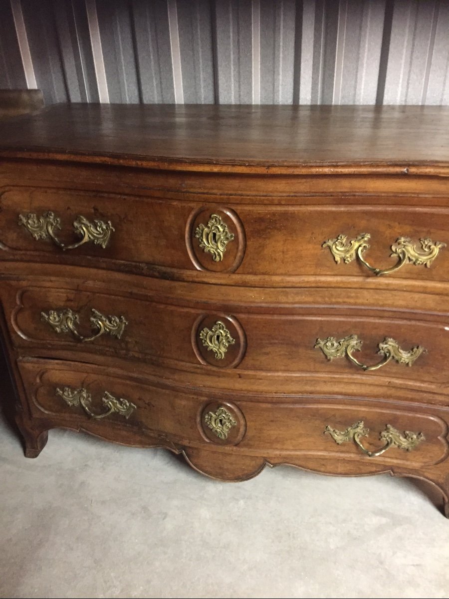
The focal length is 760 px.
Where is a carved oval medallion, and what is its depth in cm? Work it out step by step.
Location: (215, 239)
Edge pixels: (204, 206), (226, 272)
Apparent size = √((226 - 204)² + (272 - 206)²) = 70 px
Real size ≈ 16.0 cm
Distance = focal length × real size / apparent size = 760 × 16.0 / 70 = 173.7 cm
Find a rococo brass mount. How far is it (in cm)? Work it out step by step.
Location: (355, 345)
Edge pixels: (315, 345), (424, 351)
Apparent size = √((424 - 315)² + (351 - 345)²) = 109 px
Real size ≈ 26.5 cm
Distance = focal length × real size / apparent size = 760 × 26.5 / 109 = 184.8 cm
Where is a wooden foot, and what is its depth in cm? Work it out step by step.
Location: (32, 437)
Edge pixels: (20, 414), (39, 452)
Apparent size = √((39 - 20)² + (452 - 414)²) = 42 px
Real size ≈ 13.1 cm
Distance = focal length × real size / apparent size = 760 × 13.1 / 42 = 237.0 cm
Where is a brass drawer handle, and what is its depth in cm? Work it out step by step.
Location: (397, 249)
Edge pixels: (321, 246), (437, 253)
Apparent size = √((437 - 321)² + (253 - 246)²) = 116 px
Real size ≈ 26.4 cm
Distance = focal length × real size / apparent size = 760 × 26.4 / 116 = 173.0 cm
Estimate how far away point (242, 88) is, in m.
2.374
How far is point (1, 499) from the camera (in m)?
2.188
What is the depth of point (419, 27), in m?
2.186
